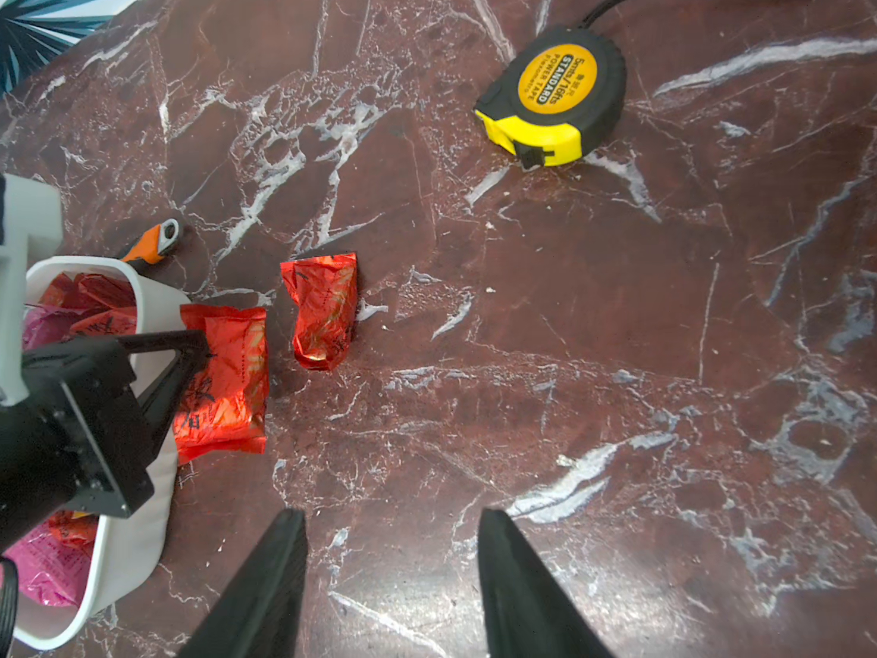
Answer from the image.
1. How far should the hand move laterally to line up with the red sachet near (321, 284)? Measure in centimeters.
4.8 centimeters left.
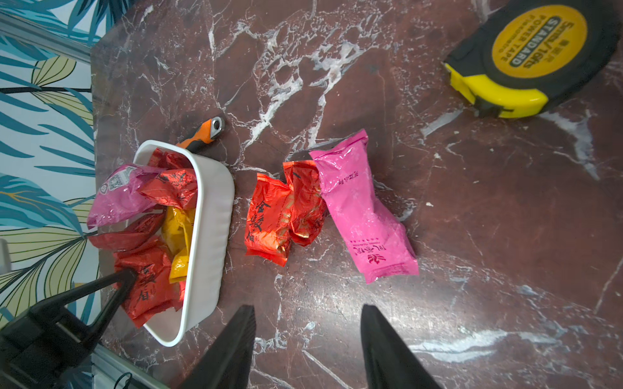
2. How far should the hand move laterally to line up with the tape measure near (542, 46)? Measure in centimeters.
14.3 centimeters right.
